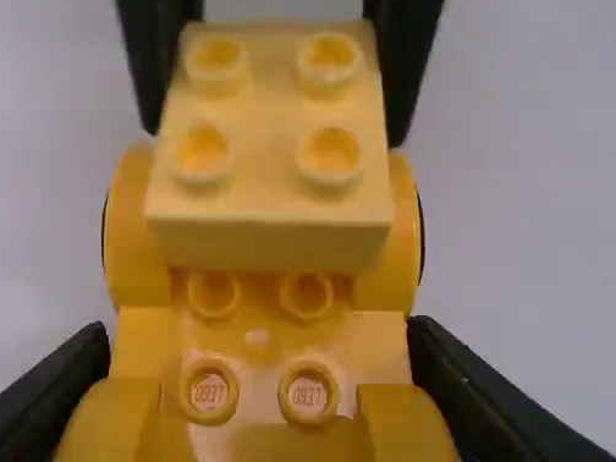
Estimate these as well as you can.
the paler yellow block at (269, 137) span across - 3.4 centimeters
depth reading for the paler yellow block at (269, 137) - 6.9 centimeters
